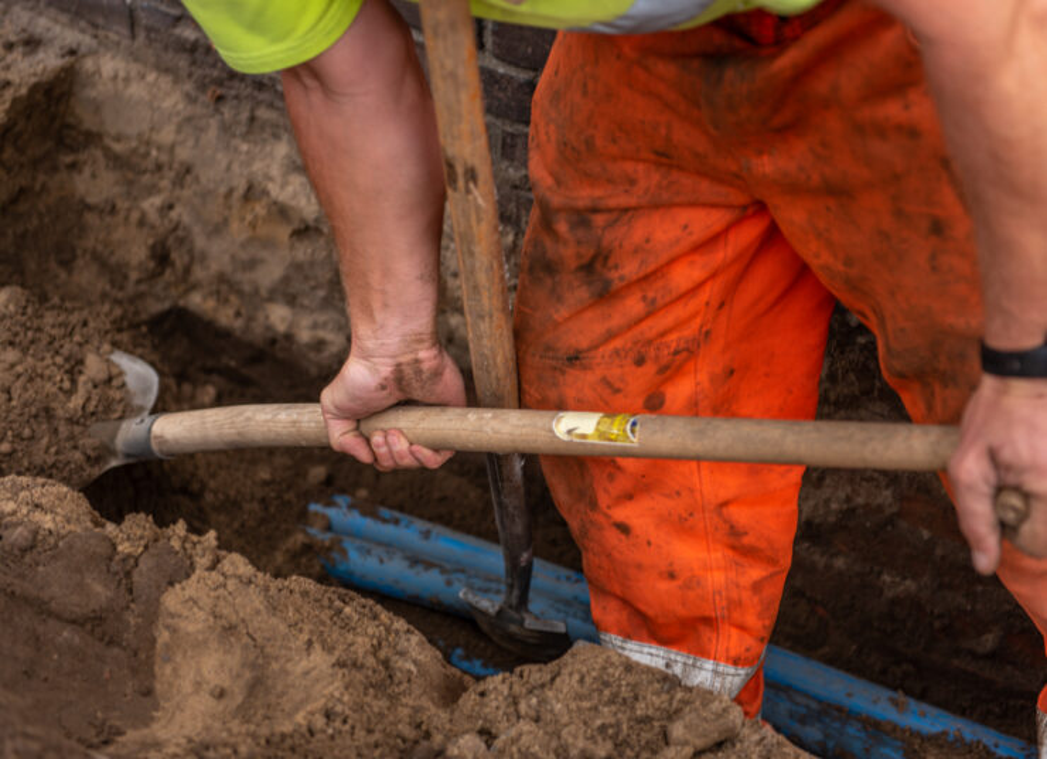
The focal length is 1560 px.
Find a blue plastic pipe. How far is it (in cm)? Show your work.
Position in the image: (437, 581)
Opposite edges: (310, 533), (590, 620)
Span in pixels = sqrt((590 - 310)^2 + (620 - 533)^2) = 293 px
True span ≈ 32.1 cm
Distance from the camera = focal length * true span / span in pixels = 1560 * 32.1 / 293 = 170.9 cm
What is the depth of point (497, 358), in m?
1.360
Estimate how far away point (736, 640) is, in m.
1.411
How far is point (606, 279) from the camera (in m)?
1.342
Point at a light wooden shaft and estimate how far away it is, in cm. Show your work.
Position in the image: (542, 439)
Opposite edges: (153, 425), (1023, 496)
Span in pixels = sqrt((1023 - 153)^2 + (496 - 425)^2) = 873 px
True span ≈ 69.6 cm
Distance from the camera = focal length * true span / span in pixels = 1560 * 69.6 / 873 = 124.4 cm
